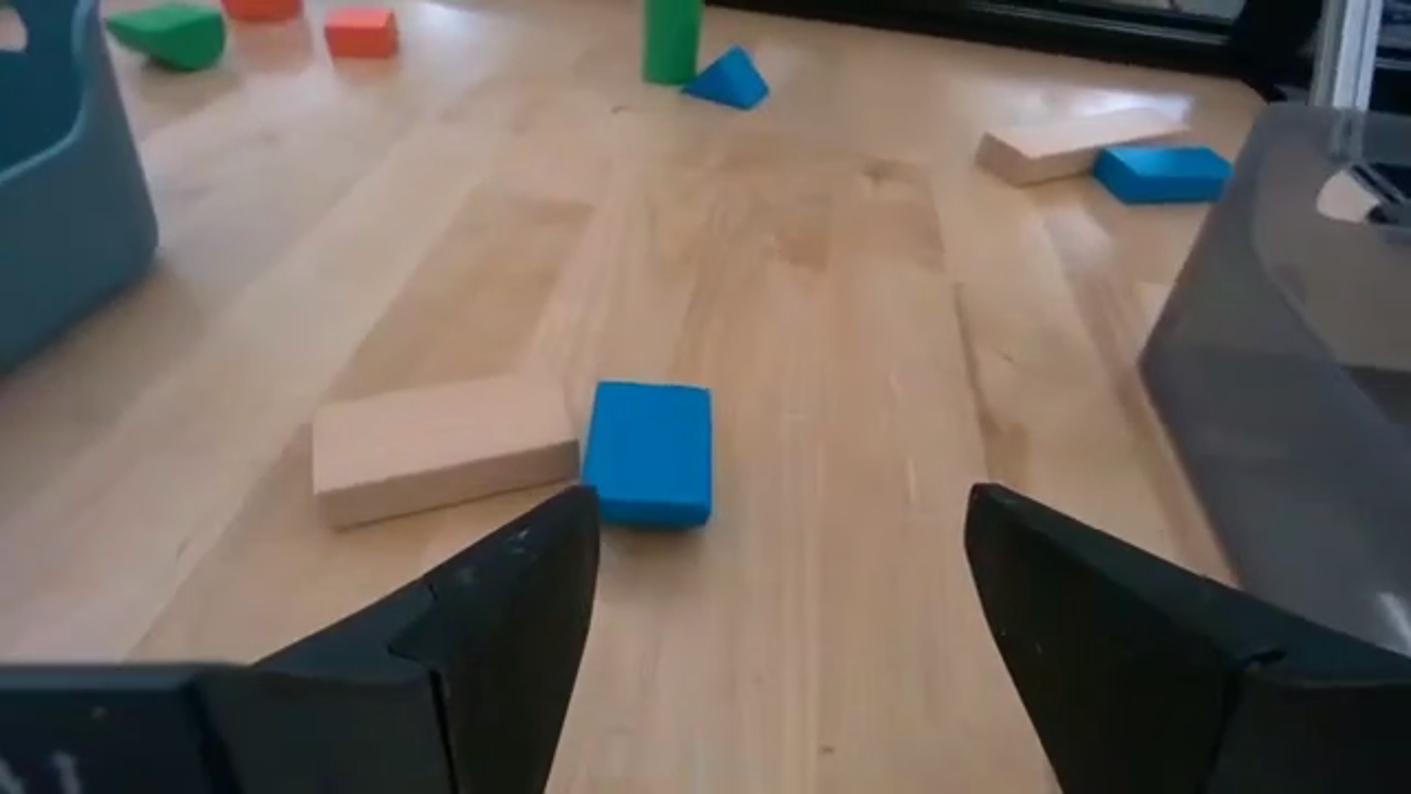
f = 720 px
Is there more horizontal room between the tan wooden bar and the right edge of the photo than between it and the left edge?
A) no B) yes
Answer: B
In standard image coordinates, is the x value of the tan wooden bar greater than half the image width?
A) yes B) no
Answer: B
